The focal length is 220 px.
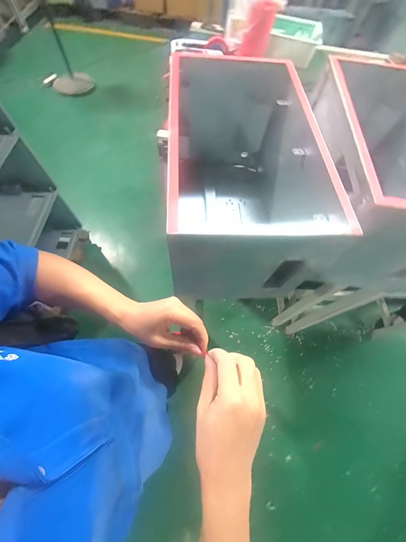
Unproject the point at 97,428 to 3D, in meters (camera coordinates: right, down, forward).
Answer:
(-0.107, 0.159, 0.226)

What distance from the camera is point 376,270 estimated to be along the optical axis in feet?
1.81

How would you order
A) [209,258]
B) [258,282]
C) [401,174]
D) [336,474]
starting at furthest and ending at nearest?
[336,474], [401,174], [258,282], [209,258]

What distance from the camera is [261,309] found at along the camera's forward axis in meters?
1.34

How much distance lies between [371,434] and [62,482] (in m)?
1.57

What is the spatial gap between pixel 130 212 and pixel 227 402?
1.63m

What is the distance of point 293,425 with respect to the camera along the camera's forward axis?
43.54 inches

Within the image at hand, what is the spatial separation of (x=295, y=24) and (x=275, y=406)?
2.06 meters

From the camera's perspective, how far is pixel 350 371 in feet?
4.07

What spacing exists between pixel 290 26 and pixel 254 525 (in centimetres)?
243.2

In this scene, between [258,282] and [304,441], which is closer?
[258,282]

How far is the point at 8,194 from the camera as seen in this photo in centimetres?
107.5

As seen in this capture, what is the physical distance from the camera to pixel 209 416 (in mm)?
201

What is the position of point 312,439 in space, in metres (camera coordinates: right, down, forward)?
(0.519, 0.802, 1.060)

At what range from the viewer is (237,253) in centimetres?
38.3

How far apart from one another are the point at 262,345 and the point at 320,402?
1.268ft

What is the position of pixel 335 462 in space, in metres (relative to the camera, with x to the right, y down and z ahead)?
(0.611, 0.880, 1.024)

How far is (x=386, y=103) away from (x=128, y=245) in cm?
148.3

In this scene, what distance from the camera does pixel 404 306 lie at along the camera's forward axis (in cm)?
133.5

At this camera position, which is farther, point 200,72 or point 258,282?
point 200,72

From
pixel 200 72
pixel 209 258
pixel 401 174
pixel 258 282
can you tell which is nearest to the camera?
pixel 209 258

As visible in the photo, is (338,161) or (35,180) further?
(35,180)

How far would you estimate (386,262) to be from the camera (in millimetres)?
519
